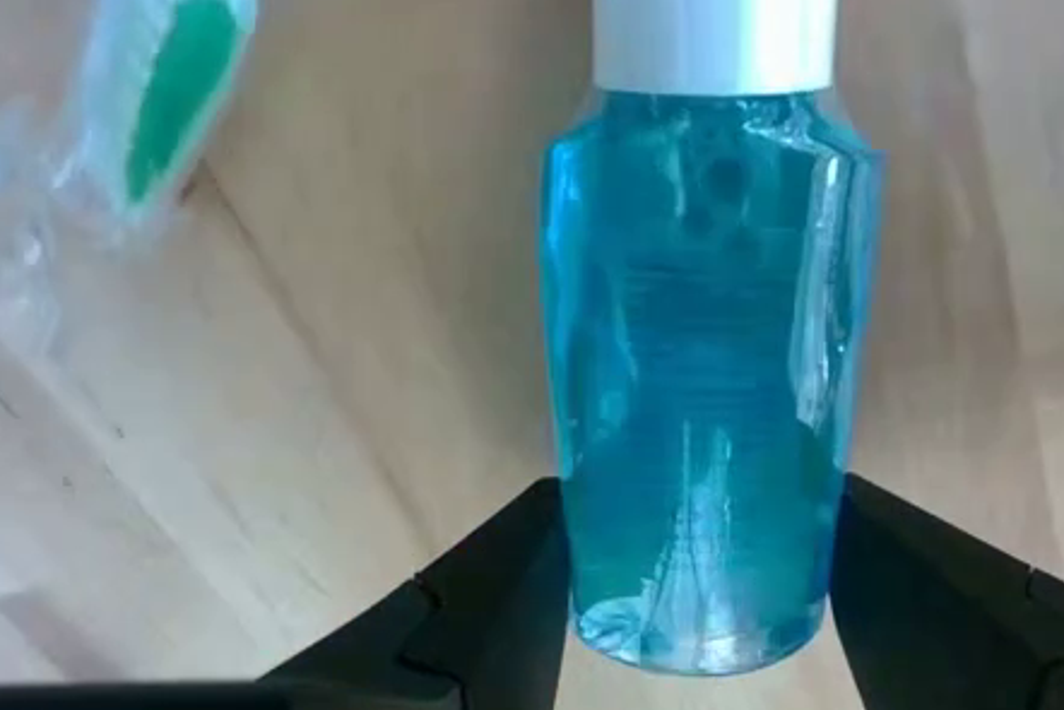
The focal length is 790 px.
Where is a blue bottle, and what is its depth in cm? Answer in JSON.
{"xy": [713, 172], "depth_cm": 7.7}
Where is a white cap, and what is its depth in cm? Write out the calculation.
Position in the image: (713, 25)
Edges: (595, 26), (834, 26)
Apparent size = 834 − 595 = 239 px
Real size ≈ 2.4 cm
Depth = focal length × real size / apparent size = 790 × 2.4 / 239 = 7.9 cm
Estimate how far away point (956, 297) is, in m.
0.098
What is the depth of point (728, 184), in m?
0.077
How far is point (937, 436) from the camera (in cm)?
10.8
